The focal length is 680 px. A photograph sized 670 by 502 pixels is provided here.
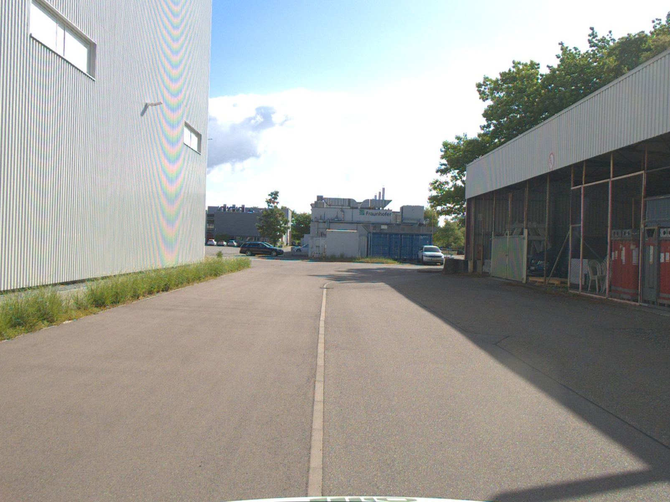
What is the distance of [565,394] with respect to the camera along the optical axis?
6.96m

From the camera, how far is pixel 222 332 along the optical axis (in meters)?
11.3

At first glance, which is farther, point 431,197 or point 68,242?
point 431,197

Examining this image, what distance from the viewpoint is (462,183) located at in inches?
1690

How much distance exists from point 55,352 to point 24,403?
262 centimetres

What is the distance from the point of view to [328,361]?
9.03 m

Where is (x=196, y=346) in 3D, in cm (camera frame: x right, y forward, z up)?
(-199, 969, -130)

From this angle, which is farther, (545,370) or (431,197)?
(431,197)

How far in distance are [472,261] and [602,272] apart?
14.8 metres

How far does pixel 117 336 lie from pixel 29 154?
279 inches

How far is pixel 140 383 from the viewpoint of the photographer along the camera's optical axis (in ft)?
23.4

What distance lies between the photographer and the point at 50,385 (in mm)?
6802

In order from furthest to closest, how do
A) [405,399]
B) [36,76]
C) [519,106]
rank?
1. [519,106]
2. [36,76]
3. [405,399]

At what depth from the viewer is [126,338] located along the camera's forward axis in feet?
33.1

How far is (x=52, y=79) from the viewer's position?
16.4m

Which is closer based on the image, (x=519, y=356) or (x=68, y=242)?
(x=519, y=356)

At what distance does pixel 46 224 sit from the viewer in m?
16.2

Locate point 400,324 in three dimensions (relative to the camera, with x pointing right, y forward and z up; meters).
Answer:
(1.26, 12.97, -1.34)

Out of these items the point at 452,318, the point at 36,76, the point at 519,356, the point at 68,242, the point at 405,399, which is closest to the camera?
the point at 405,399

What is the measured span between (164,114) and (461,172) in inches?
924

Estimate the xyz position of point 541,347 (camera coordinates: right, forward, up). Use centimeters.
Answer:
(307, 1013, -138)

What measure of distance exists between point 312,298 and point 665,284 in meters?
9.14

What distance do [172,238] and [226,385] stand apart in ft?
75.4
